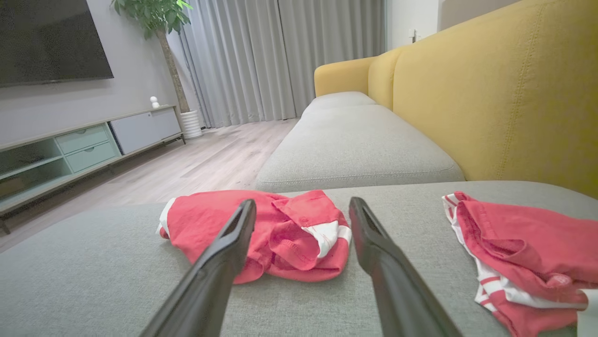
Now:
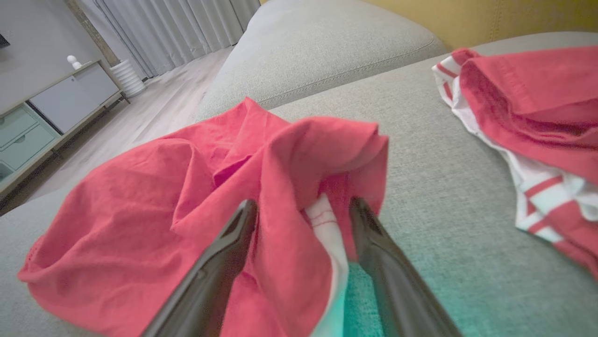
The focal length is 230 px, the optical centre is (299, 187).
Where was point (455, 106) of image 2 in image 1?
[454, 224]
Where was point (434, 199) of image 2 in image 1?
[431, 276]
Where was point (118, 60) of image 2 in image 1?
[189, 109]
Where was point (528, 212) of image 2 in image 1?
[482, 294]
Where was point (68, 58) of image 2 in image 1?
[151, 98]
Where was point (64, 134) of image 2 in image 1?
[124, 155]
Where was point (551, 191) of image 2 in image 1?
[493, 283]
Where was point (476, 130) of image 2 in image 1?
[463, 242]
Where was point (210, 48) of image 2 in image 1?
[264, 117]
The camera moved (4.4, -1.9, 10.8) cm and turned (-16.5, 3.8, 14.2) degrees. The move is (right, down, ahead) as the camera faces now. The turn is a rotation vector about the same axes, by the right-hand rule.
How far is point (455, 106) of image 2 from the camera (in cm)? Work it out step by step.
Match in image 1: (454, 224)
Lens distortion: small
With the camera's turn undone = (454, 224) rotated by (16.5, -3.8, -14.2) degrees = (431, 121)
Shift in x = 431 - 455 = -24 px
Pixels from centre = 431 - 299 = 132 px
Depth = (focal length * move right - pixels from centre * move ahead) / shift = (230 * 4.4 - 132 * 10.8) / (-24) = (1012 - 1425.6) / (-24) = -413.6 / (-24) = 17.2 cm
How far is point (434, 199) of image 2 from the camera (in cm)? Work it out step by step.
Match in image 1: (431, 276)
Lens distortion: small
With the camera's turn undone = (431, 276) rotated by (16.5, -3.8, -14.2) degrees = (415, 175)
Shift in y = 175 - 199 = -24 px
Pixels from centre = 175 - 187 = -12 px
Depth = (focal length * move down - pixels from centre * move ahead) / shift = (230 * (-1.9) - (-12) * 10.8) / (-24) = (-437 - (-129.6)) / (-24) = -307.4 / (-24) = 12.8 cm
